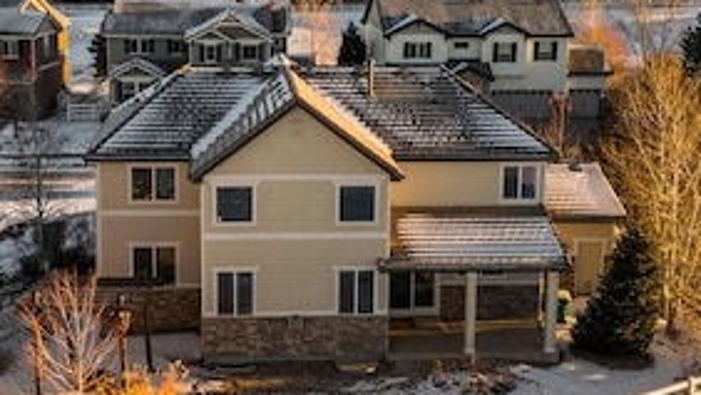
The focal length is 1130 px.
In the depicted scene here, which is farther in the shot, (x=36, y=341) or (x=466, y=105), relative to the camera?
(x=466, y=105)

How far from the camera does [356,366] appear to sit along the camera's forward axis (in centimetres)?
3044

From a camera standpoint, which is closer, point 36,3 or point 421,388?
point 421,388

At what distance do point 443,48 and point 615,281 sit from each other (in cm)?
3647

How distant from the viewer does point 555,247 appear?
31.2 meters

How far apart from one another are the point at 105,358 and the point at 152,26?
42.6 metres

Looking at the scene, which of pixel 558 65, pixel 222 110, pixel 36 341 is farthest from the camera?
pixel 558 65

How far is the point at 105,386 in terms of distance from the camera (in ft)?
90.8

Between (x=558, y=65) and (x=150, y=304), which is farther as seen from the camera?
(x=558, y=65)

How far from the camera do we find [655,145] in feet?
117

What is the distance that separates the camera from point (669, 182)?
3400cm

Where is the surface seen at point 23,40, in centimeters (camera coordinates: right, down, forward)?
(-1904, -912, 6477)

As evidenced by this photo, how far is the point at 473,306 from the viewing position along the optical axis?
30.6 m

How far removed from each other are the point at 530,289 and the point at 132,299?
11656 mm

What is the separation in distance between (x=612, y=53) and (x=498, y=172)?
4674cm

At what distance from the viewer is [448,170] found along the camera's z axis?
32697 mm

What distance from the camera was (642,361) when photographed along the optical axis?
3122 cm

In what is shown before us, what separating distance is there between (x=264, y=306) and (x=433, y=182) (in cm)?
624

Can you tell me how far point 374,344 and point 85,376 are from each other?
7.82 meters

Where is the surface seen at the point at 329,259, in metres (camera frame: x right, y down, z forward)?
(-0.58, 1.66, 30.35)

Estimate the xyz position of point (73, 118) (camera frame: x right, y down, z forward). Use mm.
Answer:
(-15889, -4558, 63964)

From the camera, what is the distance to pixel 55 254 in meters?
37.5

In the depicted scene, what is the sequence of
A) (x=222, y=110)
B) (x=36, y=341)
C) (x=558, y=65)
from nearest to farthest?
(x=36, y=341)
(x=222, y=110)
(x=558, y=65)
